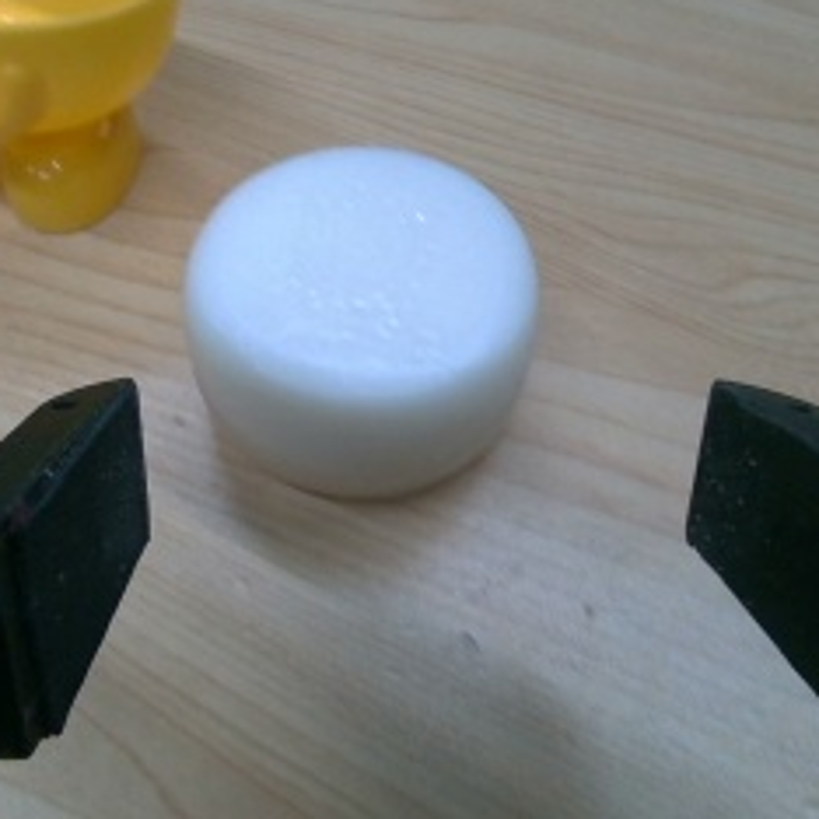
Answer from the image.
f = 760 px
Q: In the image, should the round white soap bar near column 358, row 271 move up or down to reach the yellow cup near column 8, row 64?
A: up
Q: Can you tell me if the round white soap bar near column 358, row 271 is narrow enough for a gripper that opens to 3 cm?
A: nope
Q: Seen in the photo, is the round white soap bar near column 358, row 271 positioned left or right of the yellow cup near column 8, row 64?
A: right
